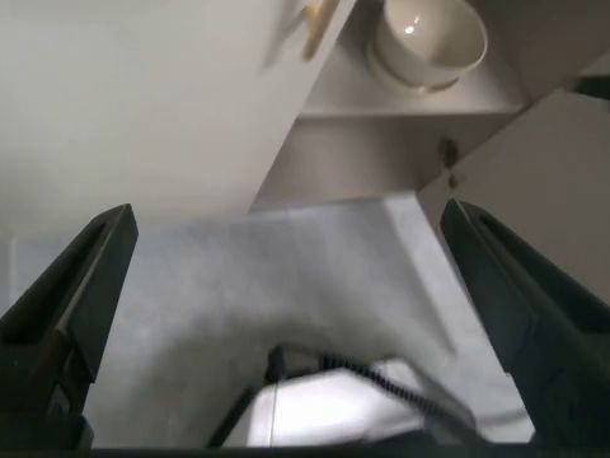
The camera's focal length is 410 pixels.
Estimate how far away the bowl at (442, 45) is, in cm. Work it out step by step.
Physical size ~ 14.8 cm
Endpoints: (370, 45), (487, 45)
Size in the image = 487 - 370 = 117 px
Depth = focal length * physical size / size in the image = 410 * 14.8 / 117 = 51.9 cm
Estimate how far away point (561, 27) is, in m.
0.545
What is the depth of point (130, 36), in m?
0.320
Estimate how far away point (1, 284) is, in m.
0.669
